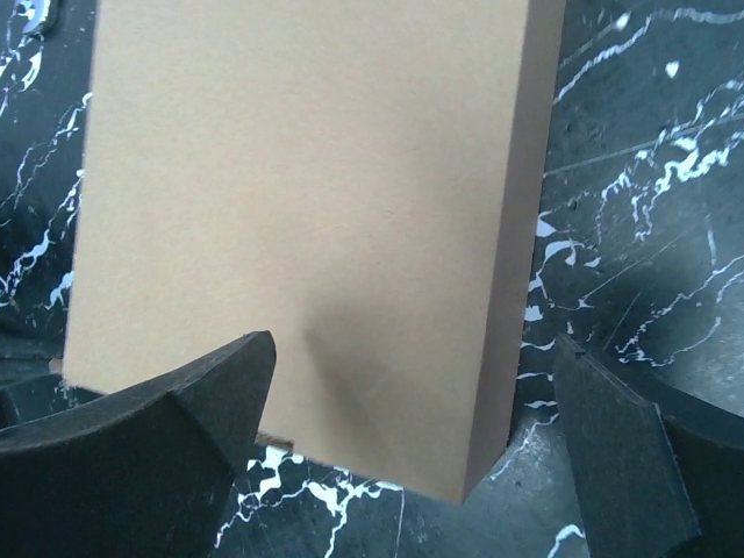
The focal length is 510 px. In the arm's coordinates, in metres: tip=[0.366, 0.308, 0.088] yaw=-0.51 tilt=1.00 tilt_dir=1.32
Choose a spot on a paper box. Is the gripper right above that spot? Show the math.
Paper box: at (316, 138)
Spot straight below the gripper: (415, 343)
Offset right in the picture ≈ -0.033 m
Offset up in the picture ≈ 0.067 m
Picture right, in the arm's axes = (cos(yaw), sin(yaw)) = (cos(-0.51), sin(-0.51)) = (0.873, -0.488)
Picture up, in the arm's axes = (-sin(yaw), cos(yaw)) = (0.488, 0.873)
Move = offset right × picture right + offset up × picture up = -0.033 × (0.873, -0.488) + 0.067 × (0.488, 0.873) = (0.004, 0.075) m
Goal = tip + move = (0.366, 0.308) + (0.004, 0.075) = (0.370, 0.383) m
Distance to move = √(0.004² + 0.075²) = 0.075 m
Lined up (within 0.02 m)? 0.075 ≥ 0.02, so no
